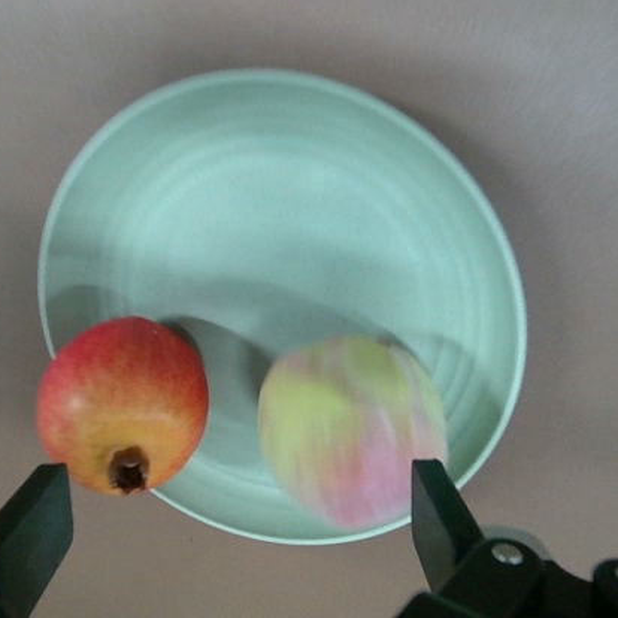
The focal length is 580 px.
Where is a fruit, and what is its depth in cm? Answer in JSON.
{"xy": [124, 393], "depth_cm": 23.7}
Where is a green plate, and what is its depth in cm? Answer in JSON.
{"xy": [267, 211], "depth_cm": 26.4}
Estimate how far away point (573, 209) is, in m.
0.23
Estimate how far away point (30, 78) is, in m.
0.28
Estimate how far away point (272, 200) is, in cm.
26.2
